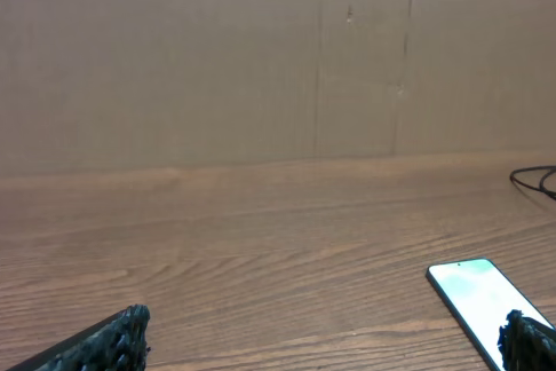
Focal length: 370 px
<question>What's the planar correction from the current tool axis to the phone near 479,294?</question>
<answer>right: 0.141 m; down: 0.163 m</answer>
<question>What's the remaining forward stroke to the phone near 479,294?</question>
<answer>around 0.206 m</answer>
